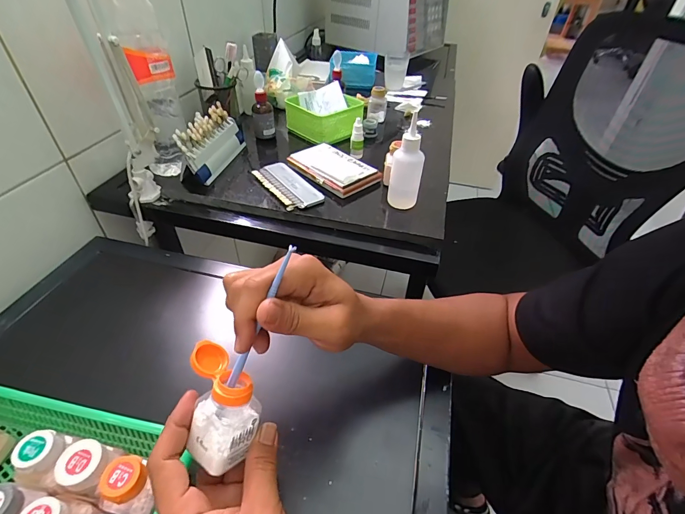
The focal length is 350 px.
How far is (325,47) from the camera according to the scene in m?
1.516

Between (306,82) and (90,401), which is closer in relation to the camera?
(90,401)

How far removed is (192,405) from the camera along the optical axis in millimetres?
272

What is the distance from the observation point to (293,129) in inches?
30.90

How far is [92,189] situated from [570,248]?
3.921 feet

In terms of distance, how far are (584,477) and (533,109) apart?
961mm

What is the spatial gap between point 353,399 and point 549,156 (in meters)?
0.919

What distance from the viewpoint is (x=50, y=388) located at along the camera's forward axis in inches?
21.75

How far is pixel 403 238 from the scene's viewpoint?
53.6cm

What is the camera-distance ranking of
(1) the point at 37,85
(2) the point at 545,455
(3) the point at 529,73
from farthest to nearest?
1. (3) the point at 529,73
2. (1) the point at 37,85
3. (2) the point at 545,455

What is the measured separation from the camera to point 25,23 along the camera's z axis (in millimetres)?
506

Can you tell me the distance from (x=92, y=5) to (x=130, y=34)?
0.084 metres

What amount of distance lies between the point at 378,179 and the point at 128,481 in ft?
1.739

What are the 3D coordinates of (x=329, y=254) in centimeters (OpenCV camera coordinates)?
(-2.1, -0.3, 55.0)

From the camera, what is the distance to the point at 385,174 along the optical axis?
2.028 feet

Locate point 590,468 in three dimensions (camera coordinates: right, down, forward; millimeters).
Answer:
(336, 286, 478)

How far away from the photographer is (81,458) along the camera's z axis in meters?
0.288

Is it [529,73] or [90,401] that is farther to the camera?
[529,73]

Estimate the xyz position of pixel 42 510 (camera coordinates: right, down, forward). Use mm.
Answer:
(-221, 187, 260)

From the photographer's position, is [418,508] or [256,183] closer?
[418,508]

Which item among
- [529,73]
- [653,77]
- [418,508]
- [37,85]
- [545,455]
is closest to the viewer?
[418,508]

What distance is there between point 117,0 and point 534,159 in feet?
3.635

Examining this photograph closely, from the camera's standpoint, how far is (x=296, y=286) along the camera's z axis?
0.275 meters
